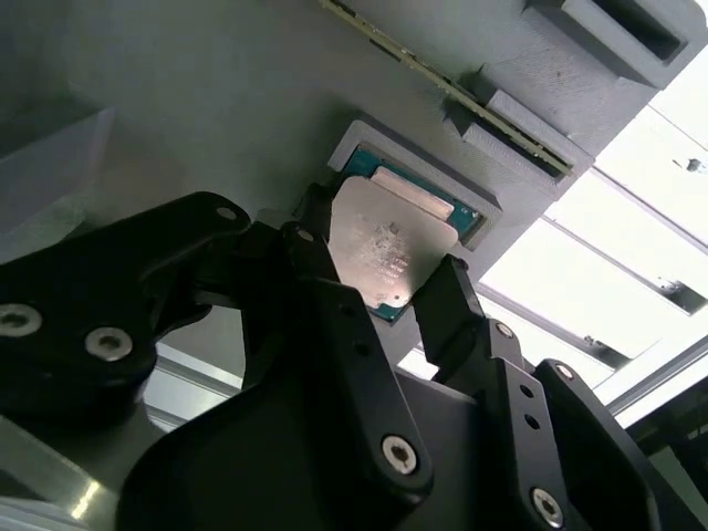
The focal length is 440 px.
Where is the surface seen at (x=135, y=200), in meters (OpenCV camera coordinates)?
(-0.079, -0.023, 0.158)

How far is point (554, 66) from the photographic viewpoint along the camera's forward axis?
0.420 ft

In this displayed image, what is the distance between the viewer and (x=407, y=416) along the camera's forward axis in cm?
6.9

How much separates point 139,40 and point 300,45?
0.048 m

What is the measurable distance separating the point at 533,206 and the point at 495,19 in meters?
0.062

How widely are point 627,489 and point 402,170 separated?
0.097 metres

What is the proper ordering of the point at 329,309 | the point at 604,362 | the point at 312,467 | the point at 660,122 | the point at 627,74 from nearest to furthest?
the point at 312,467, the point at 329,309, the point at 627,74, the point at 660,122, the point at 604,362

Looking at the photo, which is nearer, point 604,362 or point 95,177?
point 95,177

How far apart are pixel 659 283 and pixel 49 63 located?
0.236m

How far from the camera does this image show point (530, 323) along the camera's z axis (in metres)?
0.191

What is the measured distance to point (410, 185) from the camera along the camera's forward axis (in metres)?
0.135

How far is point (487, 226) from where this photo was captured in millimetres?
145

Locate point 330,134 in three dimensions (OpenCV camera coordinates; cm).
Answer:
(-0.7, -4.2, 14.3)

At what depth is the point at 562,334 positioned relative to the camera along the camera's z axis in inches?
7.64

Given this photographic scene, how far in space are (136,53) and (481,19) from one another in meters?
0.103

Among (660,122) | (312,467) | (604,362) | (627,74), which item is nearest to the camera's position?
(312,467)

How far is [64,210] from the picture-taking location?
0.533 ft

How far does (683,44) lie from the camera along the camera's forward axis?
4.06 inches

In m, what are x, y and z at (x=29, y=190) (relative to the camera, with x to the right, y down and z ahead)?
(-0.090, -0.020, 0.120)

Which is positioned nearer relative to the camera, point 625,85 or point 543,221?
point 625,85

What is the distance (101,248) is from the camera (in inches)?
3.03

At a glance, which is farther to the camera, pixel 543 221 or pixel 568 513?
pixel 543 221

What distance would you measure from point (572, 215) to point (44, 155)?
0.173m
